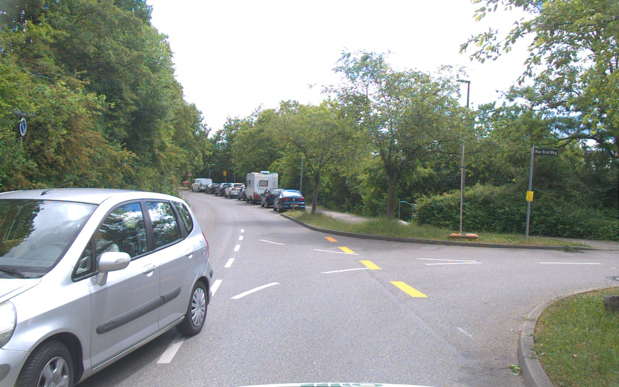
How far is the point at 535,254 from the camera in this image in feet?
45.8

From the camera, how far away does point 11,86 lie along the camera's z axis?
401 inches

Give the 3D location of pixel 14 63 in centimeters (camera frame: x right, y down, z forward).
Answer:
(-633, -256, 1098)

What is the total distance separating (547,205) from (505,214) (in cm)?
158

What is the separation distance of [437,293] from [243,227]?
14.9m

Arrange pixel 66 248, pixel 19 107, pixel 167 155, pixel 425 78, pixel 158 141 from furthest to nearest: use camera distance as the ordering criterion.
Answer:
pixel 167 155 → pixel 158 141 → pixel 425 78 → pixel 19 107 → pixel 66 248

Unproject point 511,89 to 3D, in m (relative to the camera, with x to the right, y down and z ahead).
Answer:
(9.43, -4.60, 24.95)

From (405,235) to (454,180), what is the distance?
1194 centimetres

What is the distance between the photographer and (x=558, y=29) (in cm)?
469

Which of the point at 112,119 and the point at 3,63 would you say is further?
the point at 112,119

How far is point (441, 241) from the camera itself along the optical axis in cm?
1641

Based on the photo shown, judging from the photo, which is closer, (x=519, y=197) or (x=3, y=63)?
(x=3, y=63)

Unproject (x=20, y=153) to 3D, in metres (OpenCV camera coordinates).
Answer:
(-6.68, -0.80, 11.81)

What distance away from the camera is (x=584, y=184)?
63.8 ft

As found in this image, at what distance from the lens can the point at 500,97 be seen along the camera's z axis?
2596 centimetres

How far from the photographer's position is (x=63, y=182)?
14.0 metres

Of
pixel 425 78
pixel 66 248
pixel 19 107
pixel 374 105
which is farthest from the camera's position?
pixel 374 105

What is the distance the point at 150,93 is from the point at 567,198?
16460 mm

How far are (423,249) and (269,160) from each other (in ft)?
188

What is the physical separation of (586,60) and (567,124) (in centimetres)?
1460

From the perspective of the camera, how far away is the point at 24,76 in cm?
1144

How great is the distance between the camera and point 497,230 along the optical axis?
792 inches
